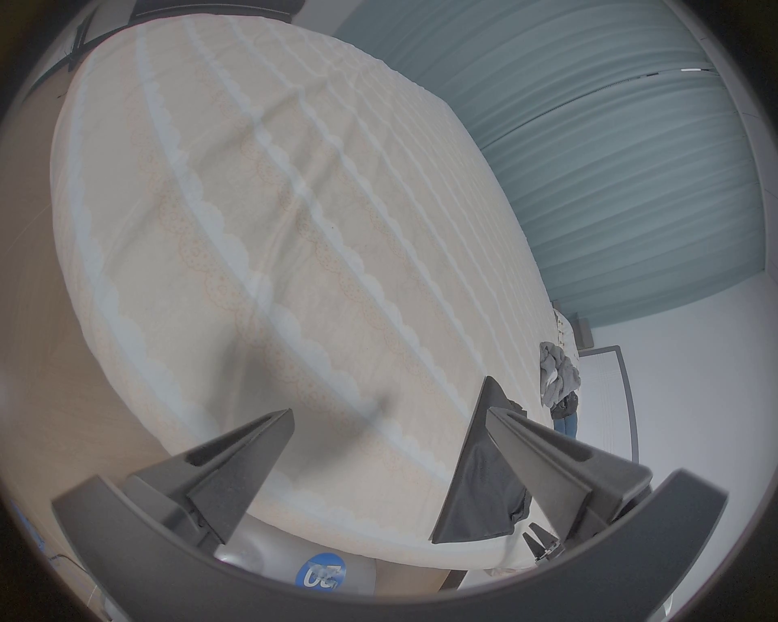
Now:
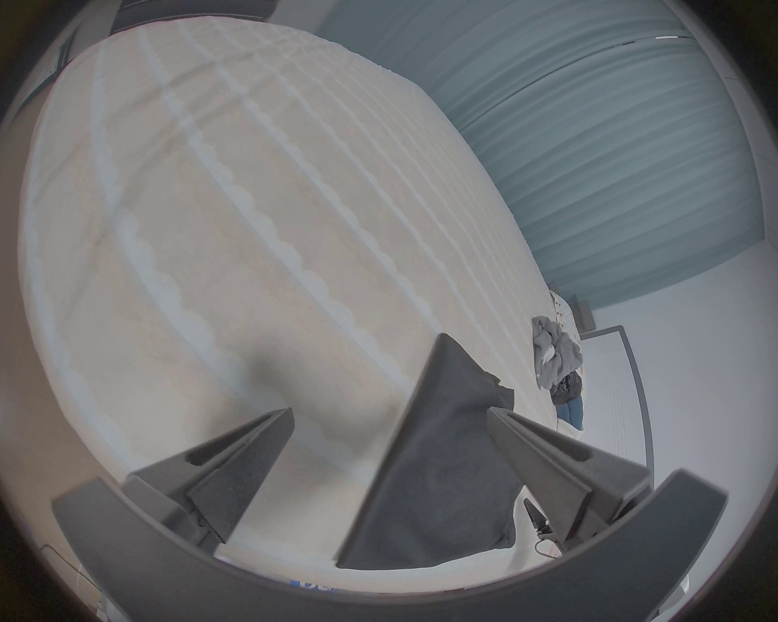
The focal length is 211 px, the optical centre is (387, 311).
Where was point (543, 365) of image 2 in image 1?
[547, 387]
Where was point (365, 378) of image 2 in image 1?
[452, 416]
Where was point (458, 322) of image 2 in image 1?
[495, 363]
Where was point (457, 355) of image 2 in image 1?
[495, 390]
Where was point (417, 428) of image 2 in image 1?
[477, 446]
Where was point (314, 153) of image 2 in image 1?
[406, 228]
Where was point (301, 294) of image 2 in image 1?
[420, 366]
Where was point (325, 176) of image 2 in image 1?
[417, 253]
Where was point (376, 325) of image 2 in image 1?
[456, 379]
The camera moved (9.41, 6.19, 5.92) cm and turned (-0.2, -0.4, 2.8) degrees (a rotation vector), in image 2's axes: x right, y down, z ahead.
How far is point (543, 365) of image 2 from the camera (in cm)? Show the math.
In image 1: (547, 387)
Lens distortion: too large to triangulate
Depth by eye: about 46.7 cm
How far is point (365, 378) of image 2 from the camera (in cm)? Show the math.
In image 1: (452, 416)
Lens distortion: too large to triangulate
Depth by eye: about 15.2 cm
